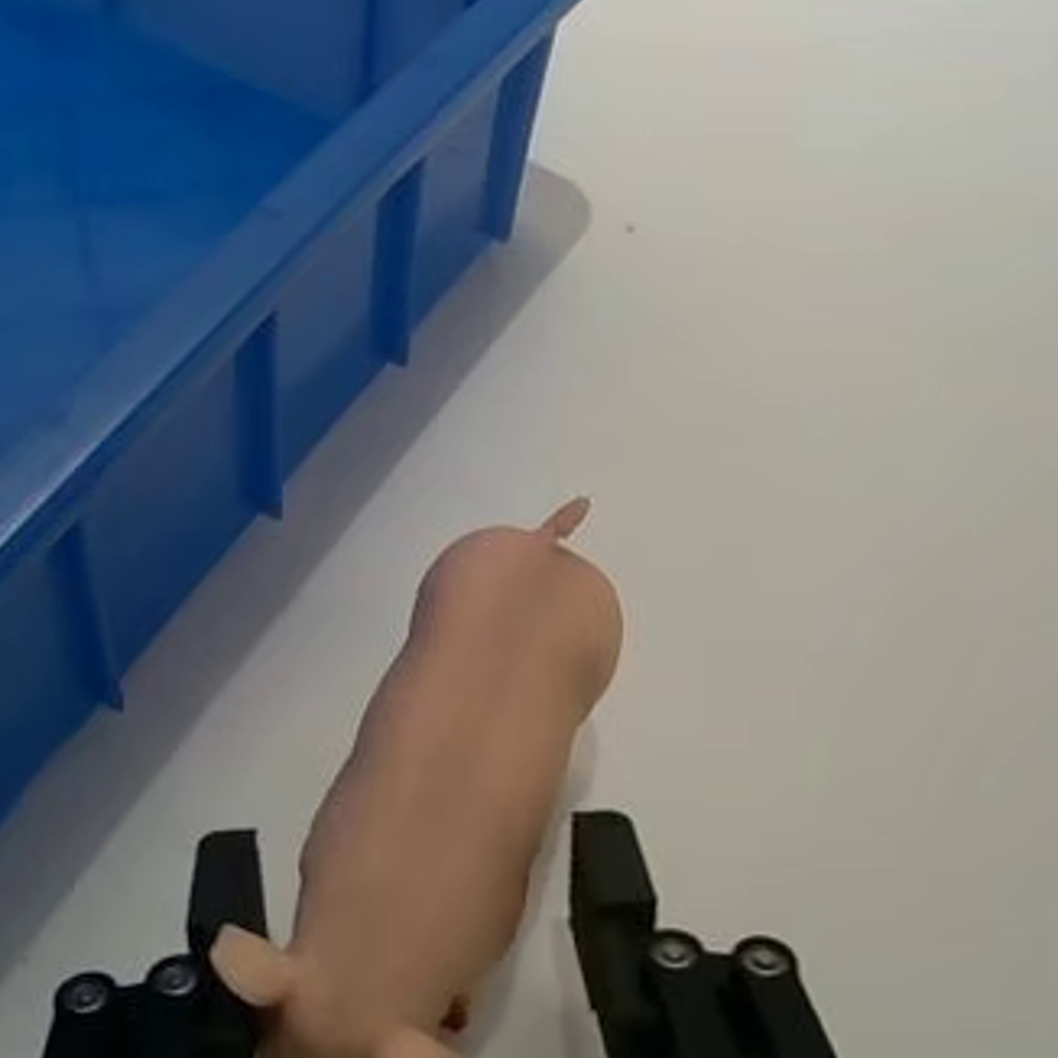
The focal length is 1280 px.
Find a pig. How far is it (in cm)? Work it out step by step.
Pixel: (433, 825)
Endpoints: (330, 797), (528, 886)
Apparent size = √((528 − 330)² + (886 − 797)²) = 217 px
Physical size ≈ 2.8 cm
Depth = focal length × physical size / apparent size = 1280 × 2.8 / 217 = 16.5 cm
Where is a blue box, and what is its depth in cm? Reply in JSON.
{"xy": [131, 73], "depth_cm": 31.0}
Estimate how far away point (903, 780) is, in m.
0.219
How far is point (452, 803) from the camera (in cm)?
15.7
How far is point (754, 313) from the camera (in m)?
0.288
